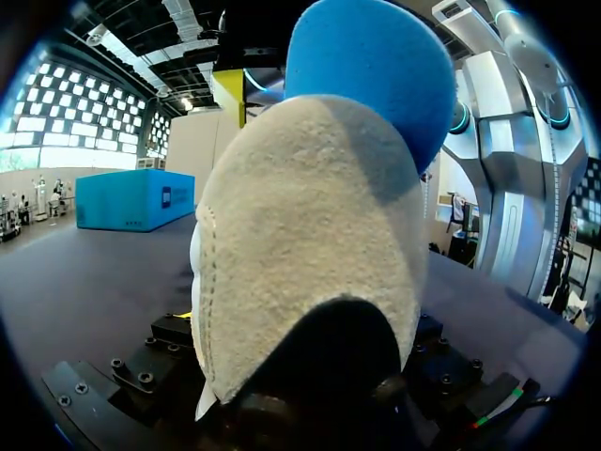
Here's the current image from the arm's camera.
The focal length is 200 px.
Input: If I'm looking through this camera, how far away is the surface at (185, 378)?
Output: 4.3cm
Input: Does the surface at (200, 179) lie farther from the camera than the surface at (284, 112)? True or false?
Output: true
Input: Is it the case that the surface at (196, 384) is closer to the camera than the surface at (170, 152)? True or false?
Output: true
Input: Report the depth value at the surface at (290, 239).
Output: 4.2cm
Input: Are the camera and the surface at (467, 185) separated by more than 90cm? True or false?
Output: true
